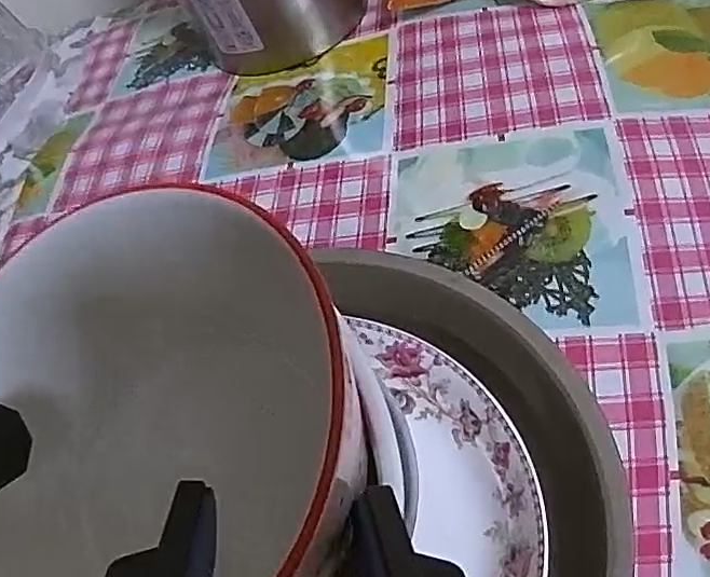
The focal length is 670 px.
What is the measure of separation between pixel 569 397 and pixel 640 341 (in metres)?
0.08

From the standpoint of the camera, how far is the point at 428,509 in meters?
0.22

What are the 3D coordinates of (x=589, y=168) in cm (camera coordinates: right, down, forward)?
(11.8, -6.0, 31.4)

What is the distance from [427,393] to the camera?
231mm

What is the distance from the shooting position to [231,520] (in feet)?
0.46

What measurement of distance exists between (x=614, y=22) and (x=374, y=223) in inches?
8.04

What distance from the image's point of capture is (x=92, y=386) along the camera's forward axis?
163 millimetres

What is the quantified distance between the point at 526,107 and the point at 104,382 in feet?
0.90

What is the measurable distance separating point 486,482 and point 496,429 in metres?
0.02

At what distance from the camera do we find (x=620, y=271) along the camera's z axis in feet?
0.92

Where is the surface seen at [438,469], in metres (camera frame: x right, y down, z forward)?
(0.030, 0.063, 0.225)

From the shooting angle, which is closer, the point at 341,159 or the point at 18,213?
the point at 341,159

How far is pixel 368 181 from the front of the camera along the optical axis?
14.14 inches

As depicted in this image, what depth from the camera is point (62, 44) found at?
2.017ft

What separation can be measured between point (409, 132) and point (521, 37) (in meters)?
0.10

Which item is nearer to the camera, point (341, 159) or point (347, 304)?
point (347, 304)

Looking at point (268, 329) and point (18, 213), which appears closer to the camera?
point (268, 329)

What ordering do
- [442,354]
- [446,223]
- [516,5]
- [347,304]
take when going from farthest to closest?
[516,5], [446,223], [347,304], [442,354]

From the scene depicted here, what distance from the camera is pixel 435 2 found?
0.43m

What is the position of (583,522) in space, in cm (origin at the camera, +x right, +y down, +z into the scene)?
(6.9, 6.8, 18.0)

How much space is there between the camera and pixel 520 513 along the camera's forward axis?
193 mm

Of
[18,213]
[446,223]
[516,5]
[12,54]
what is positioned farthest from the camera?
[12,54]

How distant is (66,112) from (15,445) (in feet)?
1.52
